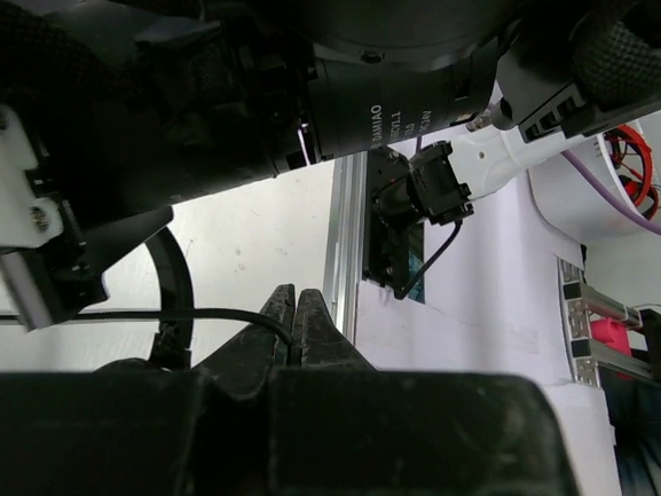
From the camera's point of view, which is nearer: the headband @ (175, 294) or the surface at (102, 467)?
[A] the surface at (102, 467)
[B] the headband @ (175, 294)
A
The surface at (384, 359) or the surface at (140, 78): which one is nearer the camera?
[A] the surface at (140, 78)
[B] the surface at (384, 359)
A
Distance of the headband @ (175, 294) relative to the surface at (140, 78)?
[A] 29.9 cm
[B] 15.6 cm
B
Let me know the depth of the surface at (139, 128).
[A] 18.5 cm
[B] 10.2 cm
B
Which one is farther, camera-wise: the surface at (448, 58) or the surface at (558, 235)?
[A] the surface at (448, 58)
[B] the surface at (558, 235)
B
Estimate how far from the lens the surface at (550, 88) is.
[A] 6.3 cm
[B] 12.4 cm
B
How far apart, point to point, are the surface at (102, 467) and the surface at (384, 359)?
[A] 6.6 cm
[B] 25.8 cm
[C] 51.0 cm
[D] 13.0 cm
C
